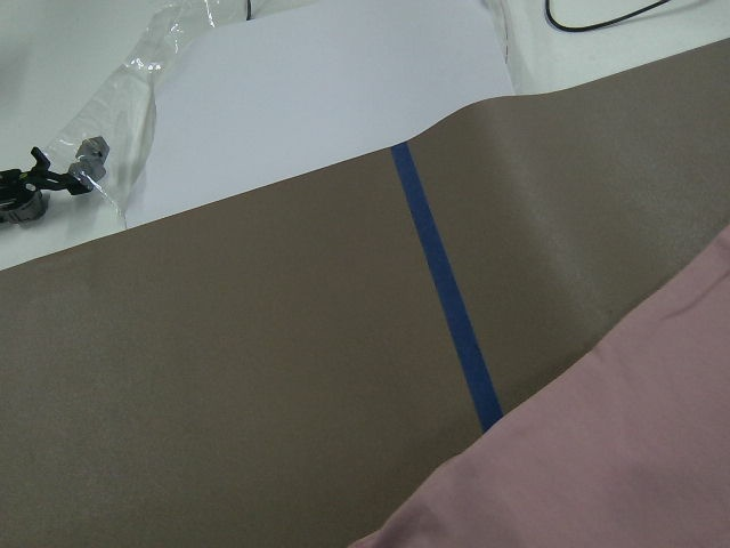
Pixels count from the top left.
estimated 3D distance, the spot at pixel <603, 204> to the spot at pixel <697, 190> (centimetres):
4.3
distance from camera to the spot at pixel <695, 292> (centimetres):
22.8
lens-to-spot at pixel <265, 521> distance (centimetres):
22.3
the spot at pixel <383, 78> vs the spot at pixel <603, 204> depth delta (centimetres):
21.7
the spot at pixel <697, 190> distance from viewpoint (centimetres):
25.1
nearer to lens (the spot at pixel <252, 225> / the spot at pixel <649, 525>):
spot at pixel <649, 525>
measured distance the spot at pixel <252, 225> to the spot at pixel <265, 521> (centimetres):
15.7
